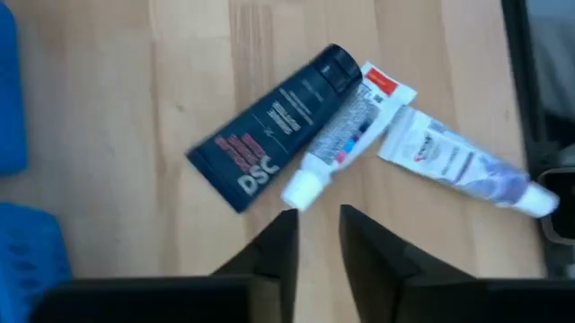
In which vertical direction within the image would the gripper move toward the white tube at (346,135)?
up
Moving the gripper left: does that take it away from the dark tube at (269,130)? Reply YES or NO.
NO
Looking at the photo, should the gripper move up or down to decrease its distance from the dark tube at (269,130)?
up
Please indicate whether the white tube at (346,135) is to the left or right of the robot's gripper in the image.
right
